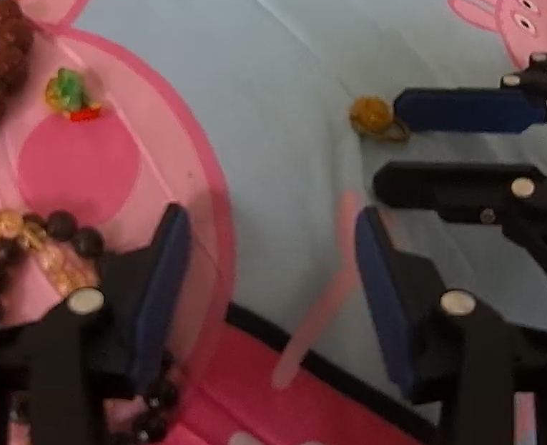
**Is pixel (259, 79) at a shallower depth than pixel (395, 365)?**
No.

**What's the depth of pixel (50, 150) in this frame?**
The estimated depth of pixel (50, 150) from the camera is 0.133 metres.

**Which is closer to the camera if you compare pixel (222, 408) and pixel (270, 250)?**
Depth-wise, of pixel (222, 408) and pixel (270, 250), the nearer is pixel (222, 408).

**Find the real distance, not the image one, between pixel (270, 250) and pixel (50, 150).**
Going straight from pixel (270, 250) to pixel (50, 150) covers 0.079 metres.

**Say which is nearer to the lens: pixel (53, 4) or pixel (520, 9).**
Between pixel (53, 4) and pixel (520, 9), the one more in the foreground is pixel (53, 4).

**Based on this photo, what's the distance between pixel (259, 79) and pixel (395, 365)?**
A straight line from pixel (259, 79) to pixel (395, 365) would be 0.126 metres long.

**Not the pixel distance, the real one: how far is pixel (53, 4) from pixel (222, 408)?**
The distance from pixel (53, 4) to pixel (222, 408) is 0.176 metres.

